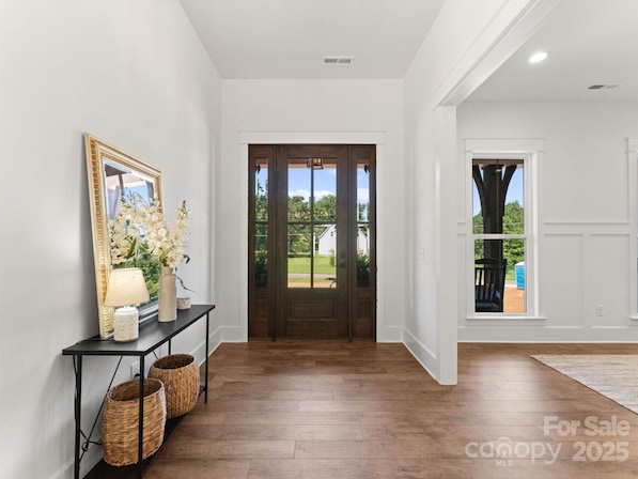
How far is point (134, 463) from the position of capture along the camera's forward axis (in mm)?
1766

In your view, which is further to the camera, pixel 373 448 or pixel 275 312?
pixel 275 312

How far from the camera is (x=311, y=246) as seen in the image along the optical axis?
442cm

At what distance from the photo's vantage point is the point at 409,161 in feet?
13.4

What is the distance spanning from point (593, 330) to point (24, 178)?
5544 mm

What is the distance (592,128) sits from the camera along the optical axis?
14.7 ft

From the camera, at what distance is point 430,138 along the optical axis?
336 centimetres

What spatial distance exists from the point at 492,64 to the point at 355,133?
2.09m

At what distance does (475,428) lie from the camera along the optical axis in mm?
2342

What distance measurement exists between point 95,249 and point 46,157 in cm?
47

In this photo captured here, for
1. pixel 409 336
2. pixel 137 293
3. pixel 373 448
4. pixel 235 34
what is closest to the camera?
pixel 137 293

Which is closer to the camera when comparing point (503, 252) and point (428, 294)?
point (428, 294)

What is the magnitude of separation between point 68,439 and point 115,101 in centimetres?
175

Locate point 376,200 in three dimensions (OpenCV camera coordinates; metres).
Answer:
(0.69, -0.47, 4.36)

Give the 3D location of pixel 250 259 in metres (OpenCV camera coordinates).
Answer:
(-0.83, 0.24, 4.38)

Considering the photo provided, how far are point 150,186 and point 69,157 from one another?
29.0 inches

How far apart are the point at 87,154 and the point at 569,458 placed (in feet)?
9.90

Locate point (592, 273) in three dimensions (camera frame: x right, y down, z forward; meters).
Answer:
(3.29, 0.41, 4.45)

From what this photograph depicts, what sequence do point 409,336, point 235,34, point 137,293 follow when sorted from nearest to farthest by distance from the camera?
point 137,293, point 235,34, point 409,336

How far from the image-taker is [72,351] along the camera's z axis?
1583 mm

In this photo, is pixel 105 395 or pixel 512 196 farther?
pixel 512 196

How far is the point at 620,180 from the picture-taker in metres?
4.47

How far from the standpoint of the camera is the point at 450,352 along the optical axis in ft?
10.0
